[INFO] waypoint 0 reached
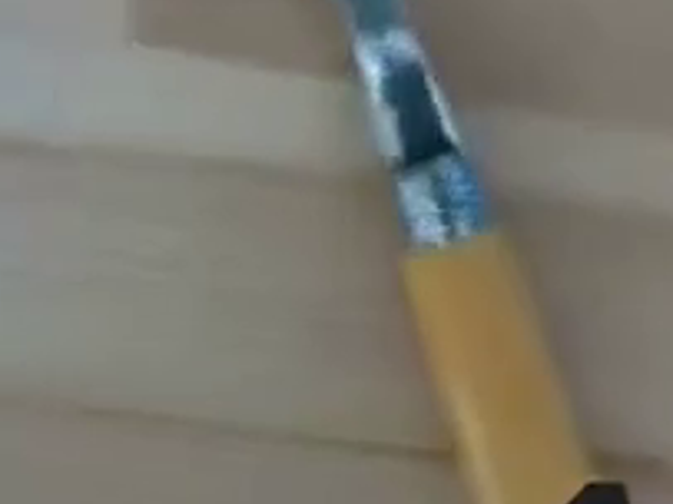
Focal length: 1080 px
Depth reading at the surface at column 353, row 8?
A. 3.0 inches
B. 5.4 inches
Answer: B.
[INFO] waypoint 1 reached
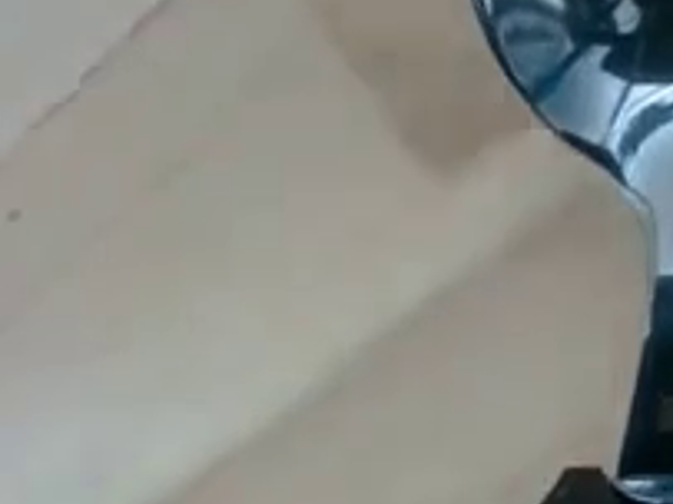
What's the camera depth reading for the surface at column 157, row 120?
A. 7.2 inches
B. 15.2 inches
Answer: A.
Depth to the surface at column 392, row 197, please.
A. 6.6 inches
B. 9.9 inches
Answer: A.
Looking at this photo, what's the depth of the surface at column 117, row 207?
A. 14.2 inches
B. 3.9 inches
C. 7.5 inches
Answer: C.
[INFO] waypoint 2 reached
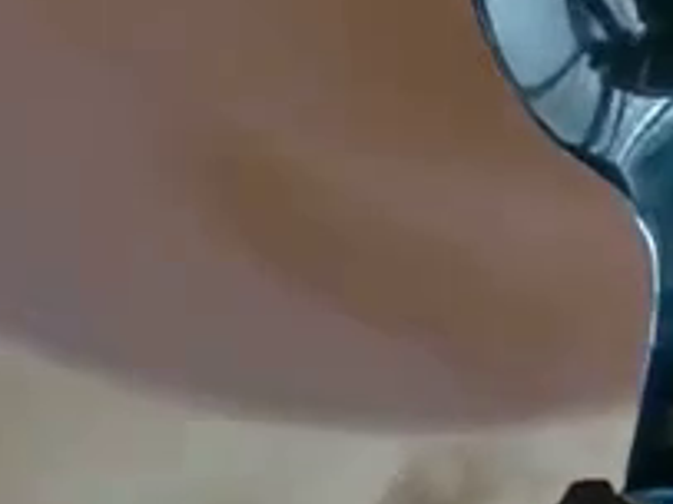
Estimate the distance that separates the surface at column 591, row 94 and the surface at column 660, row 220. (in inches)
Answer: 0.6 inches
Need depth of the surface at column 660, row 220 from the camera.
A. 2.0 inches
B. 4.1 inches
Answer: B.
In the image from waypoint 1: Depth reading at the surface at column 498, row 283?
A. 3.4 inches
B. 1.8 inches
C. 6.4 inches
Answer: C.
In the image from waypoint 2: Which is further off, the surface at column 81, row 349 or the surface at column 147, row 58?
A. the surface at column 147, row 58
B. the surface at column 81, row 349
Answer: B.
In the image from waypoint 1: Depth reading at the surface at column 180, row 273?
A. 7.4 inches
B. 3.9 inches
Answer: A.
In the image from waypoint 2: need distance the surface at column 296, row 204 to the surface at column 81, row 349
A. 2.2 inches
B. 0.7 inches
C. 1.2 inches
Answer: A.
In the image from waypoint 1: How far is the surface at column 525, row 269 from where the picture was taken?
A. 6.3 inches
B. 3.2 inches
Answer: A.
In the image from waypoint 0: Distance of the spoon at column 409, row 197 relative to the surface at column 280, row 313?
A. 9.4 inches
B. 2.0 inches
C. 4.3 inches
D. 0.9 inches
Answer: D.
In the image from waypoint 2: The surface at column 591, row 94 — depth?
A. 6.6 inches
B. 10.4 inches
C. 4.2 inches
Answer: C.
